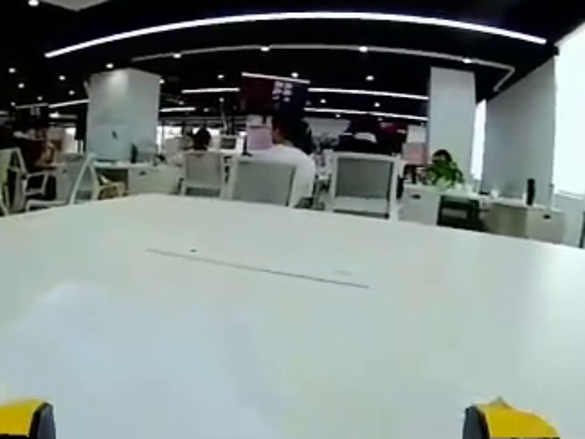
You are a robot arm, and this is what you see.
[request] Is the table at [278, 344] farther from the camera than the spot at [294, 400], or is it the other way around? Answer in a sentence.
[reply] Ranking the table at [278, 344] and the spot at [294, 400] by depth, the farther comes out as the table at [278, 344].
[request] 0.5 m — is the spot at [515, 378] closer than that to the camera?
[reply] Yep
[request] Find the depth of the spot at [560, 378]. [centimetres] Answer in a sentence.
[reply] The distance from the camera to the spot at [560, 378] is 22.3 cm.
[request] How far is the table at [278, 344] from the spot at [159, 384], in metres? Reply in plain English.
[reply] Straight-line distance, the table at [278, 344] to the spot at [159, 384]: 0.100 m.
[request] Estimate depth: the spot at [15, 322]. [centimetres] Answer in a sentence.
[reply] From the viewpoint of this photo, the spot at [15, 322] is 23.6 cm away.
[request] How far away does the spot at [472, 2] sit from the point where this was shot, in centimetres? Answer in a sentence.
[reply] Looking through the camera, the spot at [472, 2] is about 316.6 cm away.
